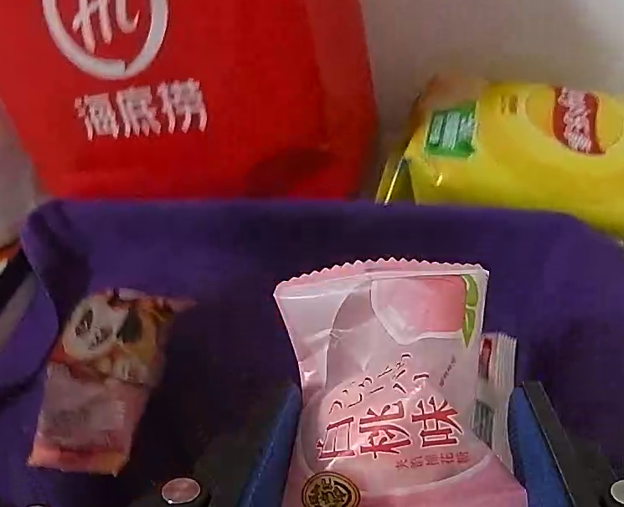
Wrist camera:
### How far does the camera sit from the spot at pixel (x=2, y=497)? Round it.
I'd say 20 cm.

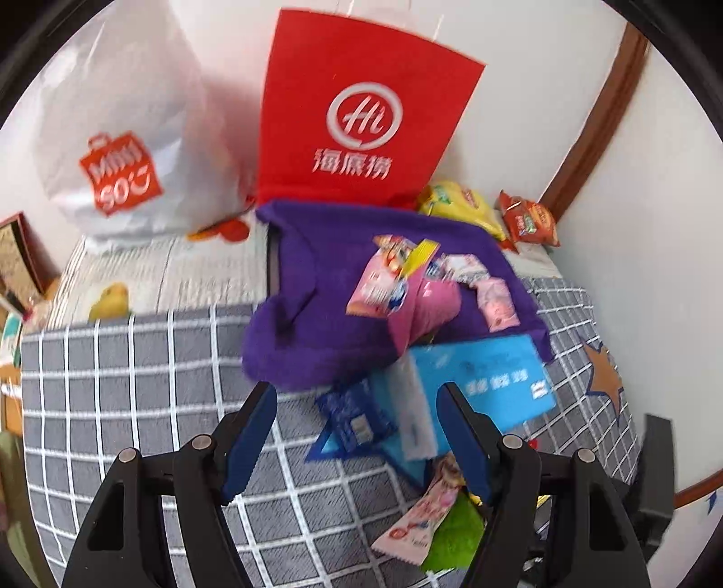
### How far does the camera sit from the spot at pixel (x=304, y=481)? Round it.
I'd say 18 cm.

